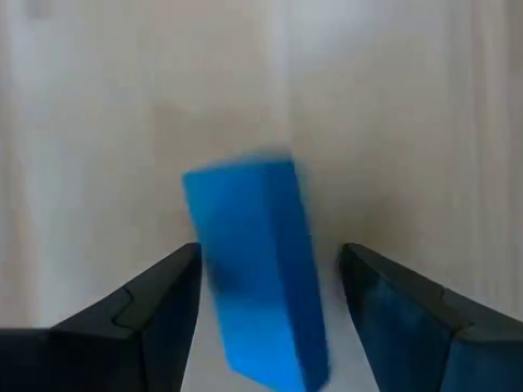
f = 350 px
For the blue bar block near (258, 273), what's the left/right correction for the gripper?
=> About 0.6cm left.
